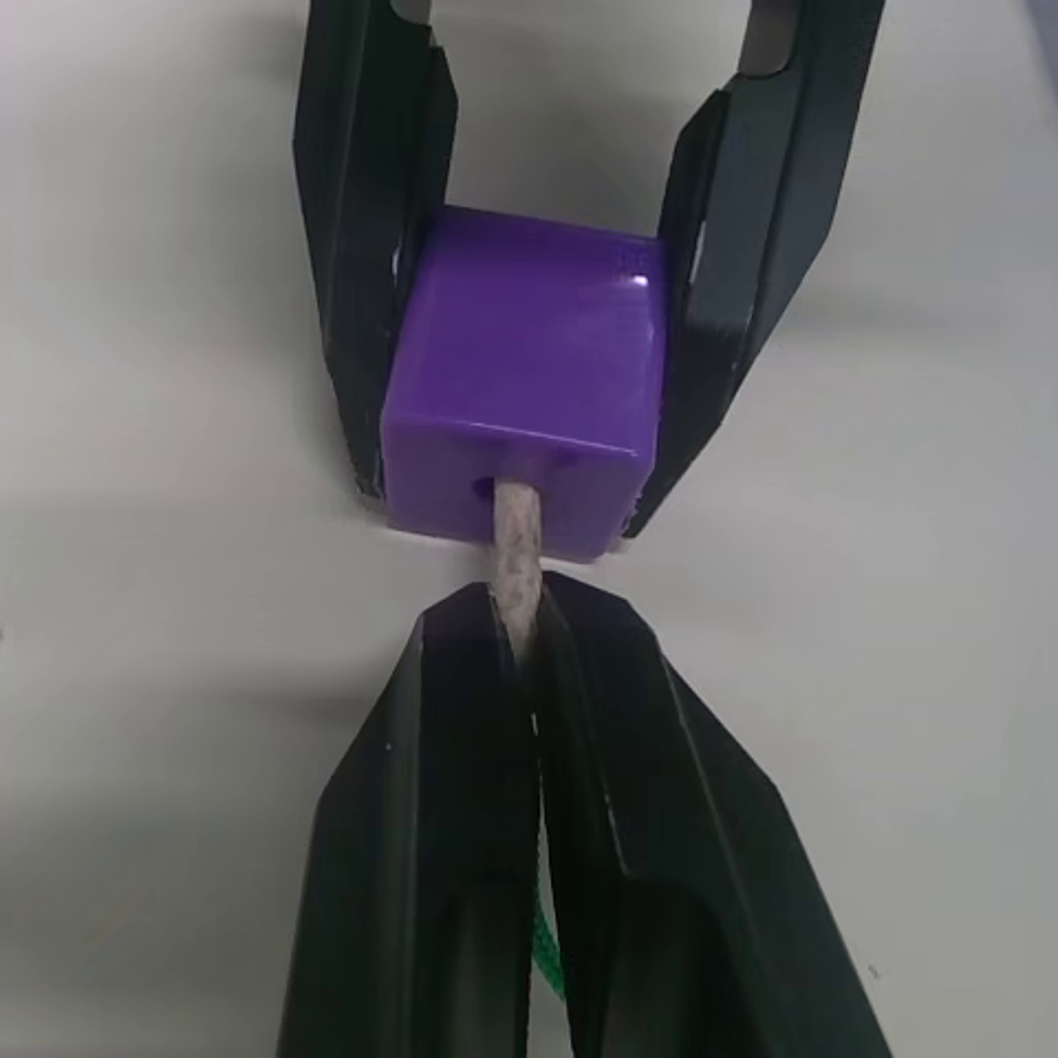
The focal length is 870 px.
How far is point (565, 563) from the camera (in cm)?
11.5
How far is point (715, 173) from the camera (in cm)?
9.2
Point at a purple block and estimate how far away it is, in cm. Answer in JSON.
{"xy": [532, 347], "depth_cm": 9.5}
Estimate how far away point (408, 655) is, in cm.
8.3
